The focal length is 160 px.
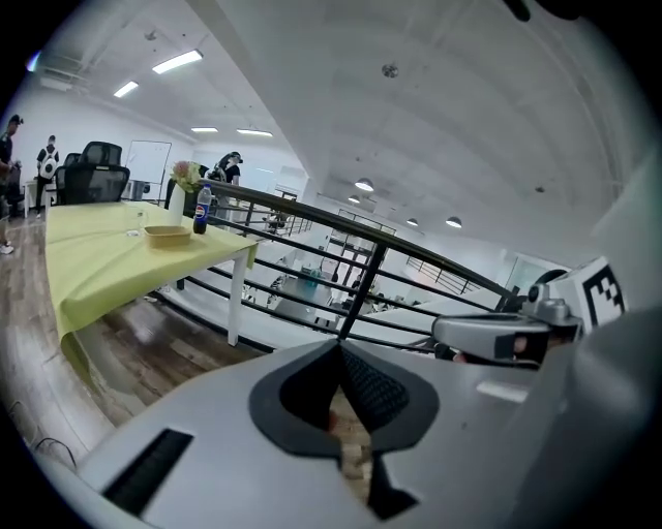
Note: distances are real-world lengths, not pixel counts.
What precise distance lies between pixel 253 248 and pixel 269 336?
2.173ft

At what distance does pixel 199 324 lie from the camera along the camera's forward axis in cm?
91.3

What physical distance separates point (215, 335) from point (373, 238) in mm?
1272

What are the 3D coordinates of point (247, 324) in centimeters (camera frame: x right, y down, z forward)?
(-64.9, 46.9, 104.6)

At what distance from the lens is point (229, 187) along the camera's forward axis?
31.74 inches

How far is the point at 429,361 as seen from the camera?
0.07 m

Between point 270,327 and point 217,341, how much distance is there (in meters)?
0.40

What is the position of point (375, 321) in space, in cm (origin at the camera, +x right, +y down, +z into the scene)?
(30.3, 42.3, 105.8)

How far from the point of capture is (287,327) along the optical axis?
3.867 ft

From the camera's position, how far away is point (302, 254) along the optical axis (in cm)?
754.1

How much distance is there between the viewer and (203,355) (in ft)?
2.39

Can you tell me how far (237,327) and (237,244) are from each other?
58.1 cm

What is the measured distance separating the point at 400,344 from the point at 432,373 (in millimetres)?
1348

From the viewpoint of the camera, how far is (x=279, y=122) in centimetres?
182.1

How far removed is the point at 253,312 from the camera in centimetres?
119.1

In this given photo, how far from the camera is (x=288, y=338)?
1074 mm

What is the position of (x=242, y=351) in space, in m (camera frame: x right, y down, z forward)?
(-0.622, 0.608, 0.892)
